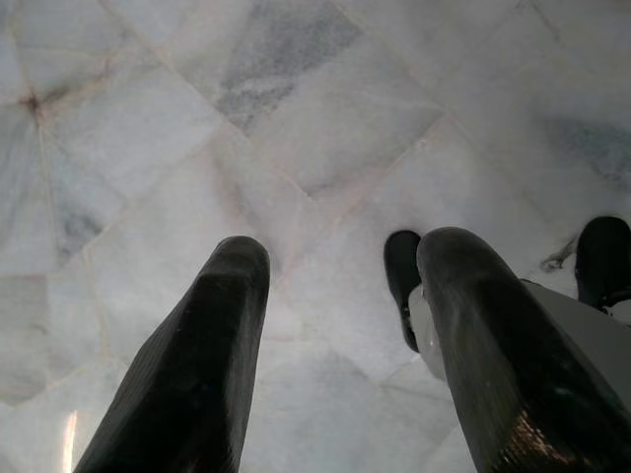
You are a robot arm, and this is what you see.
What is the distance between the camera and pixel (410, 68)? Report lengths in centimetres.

62.6cm

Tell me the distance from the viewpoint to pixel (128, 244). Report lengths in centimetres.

70.6cm

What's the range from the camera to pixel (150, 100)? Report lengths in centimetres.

68.8cm

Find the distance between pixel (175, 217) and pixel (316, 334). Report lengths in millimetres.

312mm

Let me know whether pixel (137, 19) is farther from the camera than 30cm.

yes

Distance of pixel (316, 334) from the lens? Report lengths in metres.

0.671m

